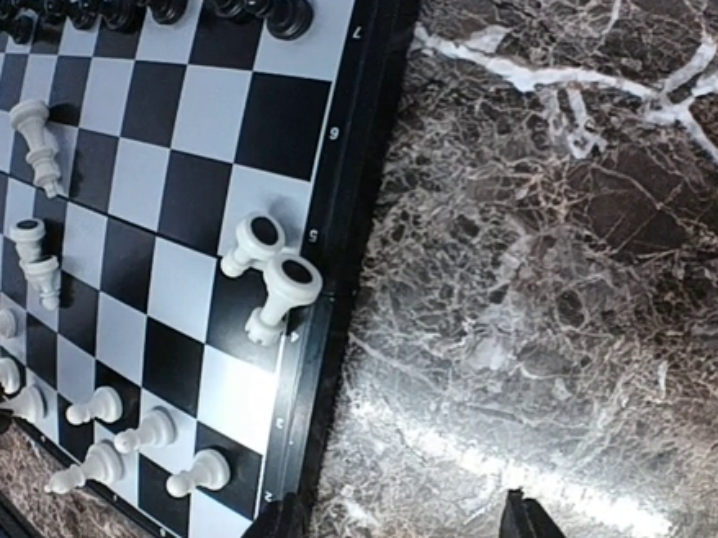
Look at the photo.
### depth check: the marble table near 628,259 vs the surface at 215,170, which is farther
the surface at 215,170

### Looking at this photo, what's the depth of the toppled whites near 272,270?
15.9 centimetres

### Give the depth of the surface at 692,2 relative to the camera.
12.7 centimetres

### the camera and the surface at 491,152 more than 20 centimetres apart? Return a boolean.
false

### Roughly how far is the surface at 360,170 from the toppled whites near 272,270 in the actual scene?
3.9 centimetres

